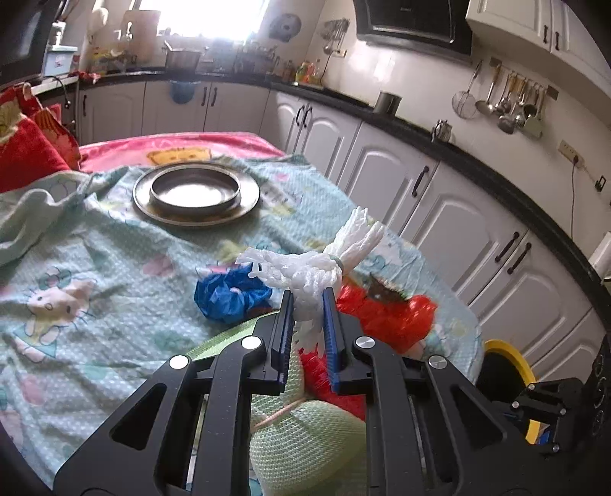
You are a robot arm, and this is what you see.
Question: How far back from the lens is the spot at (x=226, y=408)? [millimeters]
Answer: Roughly 49 millimeters

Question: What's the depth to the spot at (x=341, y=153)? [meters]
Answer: Roughly 1.041 meters

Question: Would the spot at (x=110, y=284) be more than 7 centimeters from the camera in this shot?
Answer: Yes

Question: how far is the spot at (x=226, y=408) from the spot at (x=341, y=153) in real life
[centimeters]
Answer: Roughly 111.2 centimeters

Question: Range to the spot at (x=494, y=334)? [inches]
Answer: Roughly 23.6 inches

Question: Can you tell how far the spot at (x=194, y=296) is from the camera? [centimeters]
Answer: Roughly 18.1 centimeters

